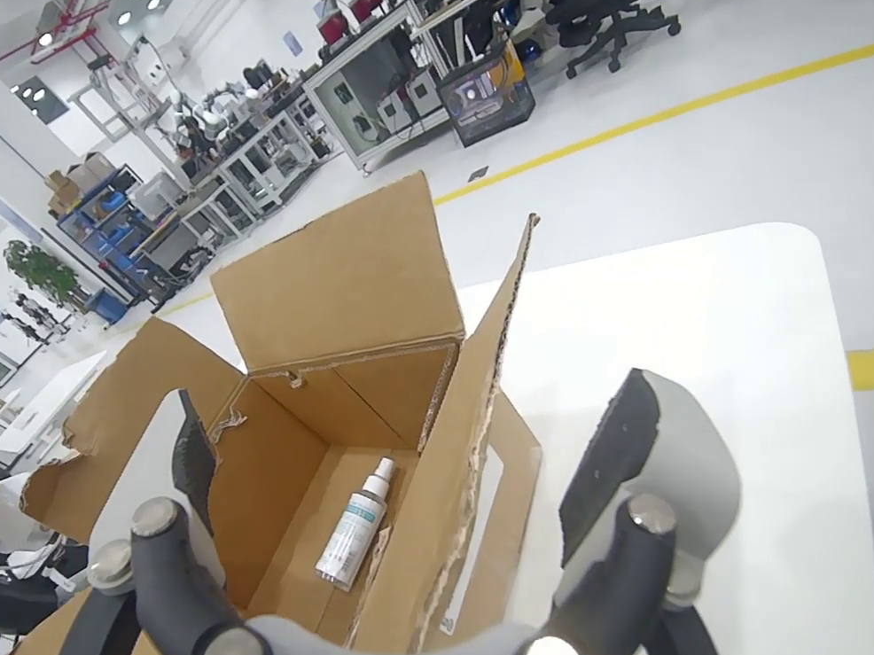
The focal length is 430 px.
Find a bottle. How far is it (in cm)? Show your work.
Pixel: (353, 536)
Opposite edges: (331, 582), (390, 458)
Span in pixels = sqrt((390 - 331)^2 + (582 - 458)^2) = 137 px
True span ≈ 13.5 cm
Depth = focal length * true span / span in pixels = 430 * 13.5 / 137 = 42.4 cm
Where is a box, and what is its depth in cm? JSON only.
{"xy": [345, 318], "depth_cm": 37.8}
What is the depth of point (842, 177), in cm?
108.4
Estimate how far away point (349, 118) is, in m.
3.519
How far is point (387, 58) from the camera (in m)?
3.300
